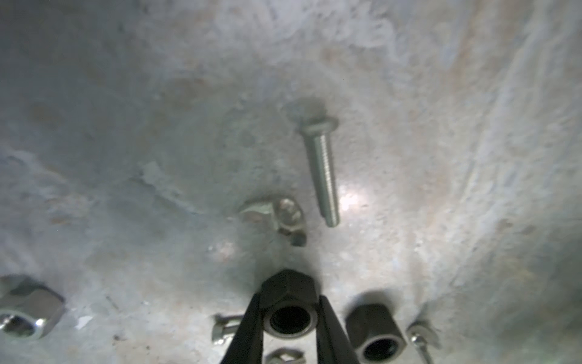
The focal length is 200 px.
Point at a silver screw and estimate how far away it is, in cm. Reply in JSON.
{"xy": [316, 130], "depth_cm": 6.6}
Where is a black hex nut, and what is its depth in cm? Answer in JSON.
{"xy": [289, 297], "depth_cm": 8.1}
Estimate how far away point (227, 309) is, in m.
0.102
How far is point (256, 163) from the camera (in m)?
0.070
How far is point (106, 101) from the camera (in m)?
0.061
